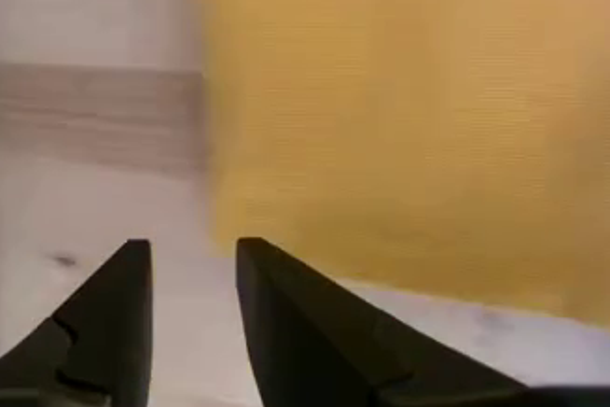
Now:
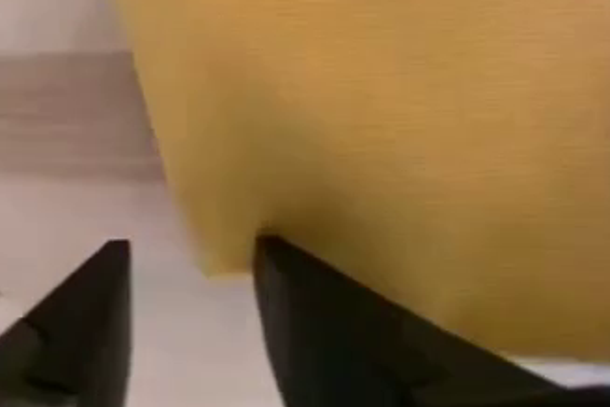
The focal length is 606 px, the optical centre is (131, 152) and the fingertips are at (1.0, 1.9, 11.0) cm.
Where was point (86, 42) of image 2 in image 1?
[176, 63]
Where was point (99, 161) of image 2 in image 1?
[167, 159]
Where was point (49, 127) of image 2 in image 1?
[133, 129]
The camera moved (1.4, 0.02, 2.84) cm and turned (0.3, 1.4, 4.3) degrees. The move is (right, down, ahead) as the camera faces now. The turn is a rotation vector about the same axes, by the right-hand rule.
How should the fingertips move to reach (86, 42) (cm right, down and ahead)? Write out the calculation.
Match in image 1: (176, 63)
Lens distortion: small
Corrected for the turn = (176, 63) rotated by (-0.3, -1.4, -4.3) degrees = (154, 64)
Parallax in x = 154 - 86 = 68 px
Pixels from centre = 154 - 131 = 23 px
Depth = (focal length · move right - pixels from centre · move ahead) / parallax = (606 · 1.4 - 23 · 2.84) / 68 = (848.4 - 65.32) / 68 = 783.08 / 68 = 11.5 cm
Right of the camera = (x - centre x) · depth / focal length = (86 - 131) · 11.5 / 606 = -0.9 cm
Down from the camera = (y - centre y) · depth / focal length = (42 - 152) · 11.5 / 606 = -2.1 cm
From the fingertips = (right, down, depth) - fingertips = (-0.9, -2.1, 11.5) - (1.0, 1.9, 11.0) = (-1.9, -4.0, 0.5) cm
Would the fingertips close on that exact spot? no
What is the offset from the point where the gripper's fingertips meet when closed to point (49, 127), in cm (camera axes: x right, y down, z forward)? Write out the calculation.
Match in image 1: (133, 129)
Lens distortion: small
Corrected for the turn = (133, 129) rotated by (-0.3, -1.4, -4.3) degrees = (117, 133)
Parallax in x = 117 - 49 = 68 px
Pixels from centre = 117 - 131 = -14 px
Depth = (focal length · move right - pixels from centre · move ahead) / parallax = (606 · 1.4 - (-14) · 2.84) / 68 = (848.4 - (-39.76)) / 68 = 888.16 / 68 = 13.1 cm
Right of the camera = (x - centre x) · depth / focal length = (49 - 131) · 13.1 / 606 = -1.8 cm
Down from the camera = (y - centre y) · depth / focal length = (127 - 152) · 13.1 / 606 = -0.5 cm
From the fingertips = (right, down, depth) - fingertips = (-1.8, -0.5, 13.1) - (1.0, 1.9, 11.0) = (-2.8, -2.4, 2.1) cm
Would the fingertips close on that exact spot? no
